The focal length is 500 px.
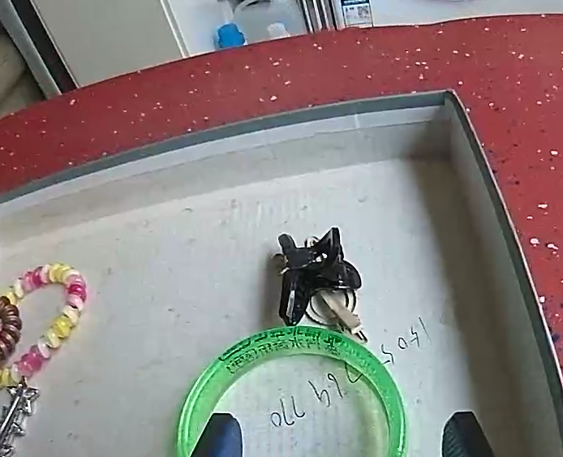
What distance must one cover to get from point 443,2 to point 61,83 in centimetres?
85.9

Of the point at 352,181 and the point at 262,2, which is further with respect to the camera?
the point at 262,2

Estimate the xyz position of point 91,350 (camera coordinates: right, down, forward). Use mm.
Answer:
(-84, 50, 201)

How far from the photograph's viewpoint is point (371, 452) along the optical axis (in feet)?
0.471

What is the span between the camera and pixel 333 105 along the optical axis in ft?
0.696

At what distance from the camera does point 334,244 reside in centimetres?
18.1

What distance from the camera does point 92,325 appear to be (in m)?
0.210

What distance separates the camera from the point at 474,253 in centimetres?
18.0

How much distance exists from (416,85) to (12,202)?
0.235 meters

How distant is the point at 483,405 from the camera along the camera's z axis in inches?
5.64

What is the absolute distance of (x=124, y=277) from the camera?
0.734 ft

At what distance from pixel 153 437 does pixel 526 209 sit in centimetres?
17.6

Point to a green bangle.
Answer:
(292, 420)

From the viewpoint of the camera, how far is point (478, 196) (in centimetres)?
17.9

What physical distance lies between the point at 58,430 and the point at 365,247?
0.486 feet

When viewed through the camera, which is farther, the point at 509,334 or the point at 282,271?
the point at 282,271

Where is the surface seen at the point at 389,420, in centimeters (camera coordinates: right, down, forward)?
(3.3, 5.9, 14.4)

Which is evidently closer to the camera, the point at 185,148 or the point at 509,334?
the point at 509,334
